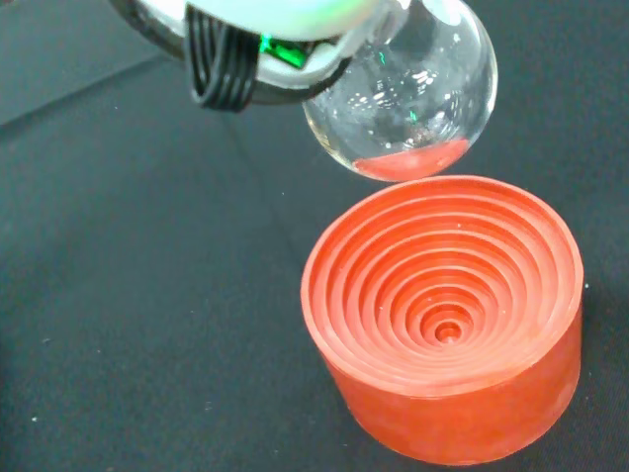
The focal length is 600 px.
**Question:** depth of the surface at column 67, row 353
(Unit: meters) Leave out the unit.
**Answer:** 0.303

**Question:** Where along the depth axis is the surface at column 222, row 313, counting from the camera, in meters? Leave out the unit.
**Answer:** 0.294

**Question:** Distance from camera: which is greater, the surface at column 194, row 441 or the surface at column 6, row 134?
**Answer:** surface at column 6, row 134

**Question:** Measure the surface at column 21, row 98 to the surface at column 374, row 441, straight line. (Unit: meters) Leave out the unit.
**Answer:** 0.449

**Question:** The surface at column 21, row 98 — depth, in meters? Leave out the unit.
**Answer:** 0.525

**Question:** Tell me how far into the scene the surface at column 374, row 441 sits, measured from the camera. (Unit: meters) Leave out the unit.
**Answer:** 0.229

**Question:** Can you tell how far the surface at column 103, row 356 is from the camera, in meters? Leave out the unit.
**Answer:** 0.295

